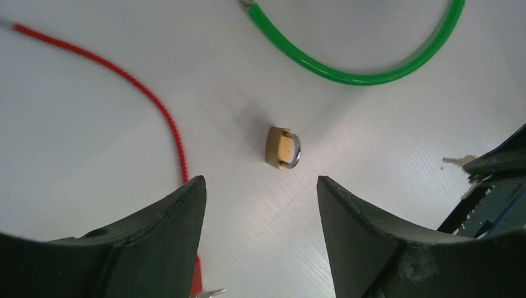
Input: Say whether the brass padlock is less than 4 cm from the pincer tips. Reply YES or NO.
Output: NO
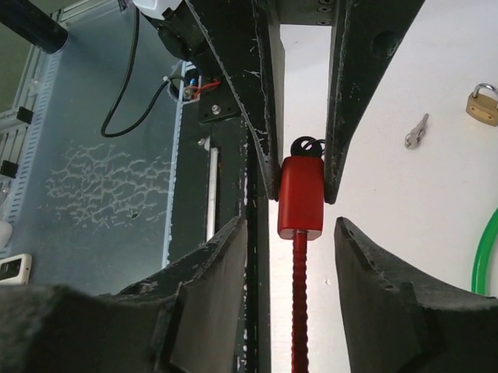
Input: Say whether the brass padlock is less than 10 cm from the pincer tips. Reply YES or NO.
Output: NO
